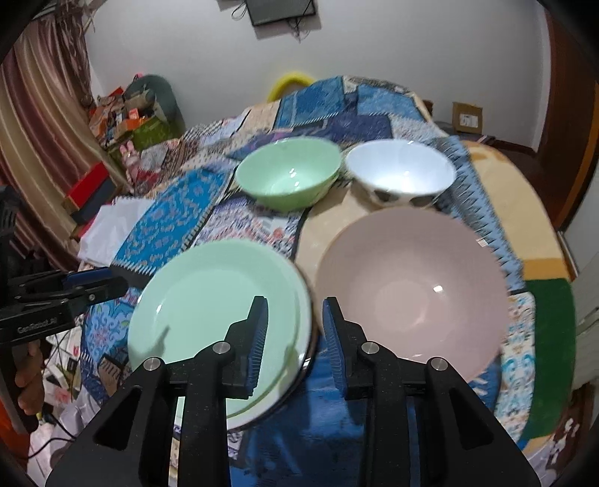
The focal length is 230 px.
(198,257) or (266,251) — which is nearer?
(266,251)

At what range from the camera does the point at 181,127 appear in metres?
1.55

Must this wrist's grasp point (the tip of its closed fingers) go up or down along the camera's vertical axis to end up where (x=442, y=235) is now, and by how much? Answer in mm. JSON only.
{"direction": "up", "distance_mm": 49}

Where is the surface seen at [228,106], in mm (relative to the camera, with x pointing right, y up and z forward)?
(-474, 1053, 1430)

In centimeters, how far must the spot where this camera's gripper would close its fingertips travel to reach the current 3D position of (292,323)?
4.8

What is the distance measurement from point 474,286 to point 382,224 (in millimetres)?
102

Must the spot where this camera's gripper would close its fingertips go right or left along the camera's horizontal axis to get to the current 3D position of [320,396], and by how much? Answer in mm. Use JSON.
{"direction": "right", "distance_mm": 19}

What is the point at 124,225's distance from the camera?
2.166ft

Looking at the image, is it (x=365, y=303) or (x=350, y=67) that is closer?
(x=365, y=303)

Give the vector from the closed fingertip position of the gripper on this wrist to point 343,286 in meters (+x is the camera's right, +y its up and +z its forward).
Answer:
(0.041, 0.005, 0.059)

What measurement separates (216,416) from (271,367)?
0.12 m

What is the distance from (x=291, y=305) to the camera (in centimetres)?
18.3

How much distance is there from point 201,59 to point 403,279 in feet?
5.89

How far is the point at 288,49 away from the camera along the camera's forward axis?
106.7 centimetres

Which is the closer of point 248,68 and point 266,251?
point 266,251

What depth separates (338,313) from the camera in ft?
0.33

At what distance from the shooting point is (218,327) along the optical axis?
8.09 inches

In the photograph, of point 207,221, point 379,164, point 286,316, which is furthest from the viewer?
point 207,221

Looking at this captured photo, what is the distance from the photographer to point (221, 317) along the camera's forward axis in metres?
0.21

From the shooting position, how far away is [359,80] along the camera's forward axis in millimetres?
605

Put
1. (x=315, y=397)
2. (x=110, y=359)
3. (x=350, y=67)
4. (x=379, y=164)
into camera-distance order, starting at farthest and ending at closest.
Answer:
(x=350, y=67) → (x=379, y=164) → (x=110, y=359) → (x=315, y=397)

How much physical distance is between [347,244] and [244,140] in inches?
22.37

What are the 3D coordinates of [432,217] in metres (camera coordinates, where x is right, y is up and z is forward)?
(0.128, 0.029, 0.183)

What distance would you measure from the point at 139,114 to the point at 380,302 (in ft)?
6.31

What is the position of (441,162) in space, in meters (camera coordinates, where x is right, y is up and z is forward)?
(0.203, 0.118, 0.254)

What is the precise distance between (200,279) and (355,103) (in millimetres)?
639

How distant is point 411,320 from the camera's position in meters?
0.18
